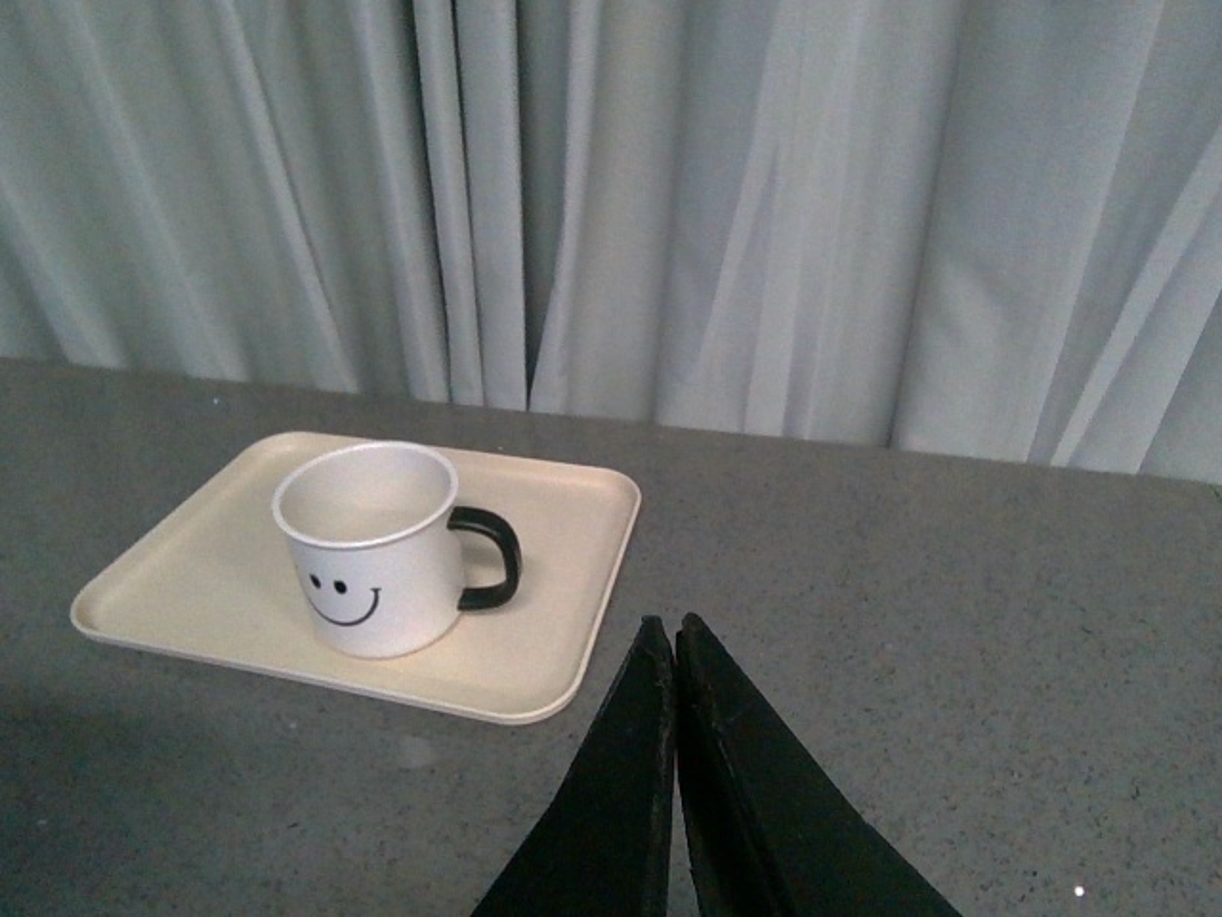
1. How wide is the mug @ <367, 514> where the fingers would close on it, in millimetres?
Approximately 98 millimeters.
